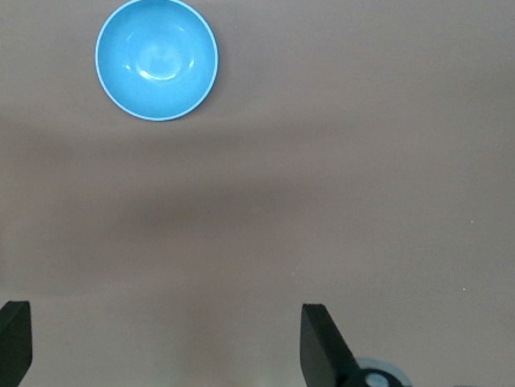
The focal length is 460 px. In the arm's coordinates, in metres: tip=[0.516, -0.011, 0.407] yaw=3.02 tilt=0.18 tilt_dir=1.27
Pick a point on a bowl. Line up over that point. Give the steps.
Bowl: pixel (155, 45)
Spot straight below the gripper: (199, 102)
Gap right in the image ~ -0.050 m
Gap up in the image ~ 0.069 m
Image right, in the arm's axes = (cos(yaw), sin(yaw)) = (cos(3.02), sin(3.02)) = (-0.993, 0.121)
Image up, in the arm's axes = (-sin(yaw), cos(yaw)) = (-0.121, -0.993)
Move = gap right * image right + gap up * image up = -0.050 * (-0.993, 0.121) + 0.069 * (-0.121, -0.993) = (0.041, -0.075) m
New position = tip + move = (0.516, -0.011) + (0.041, -0.075) = (0.557, -0.086) m
Length of the move = sqrt(0.041**2 + (-0.075)**2) = 0.085 m
Lined up before moving (within 0.02 m)? 0.085 >= 0.02, so no
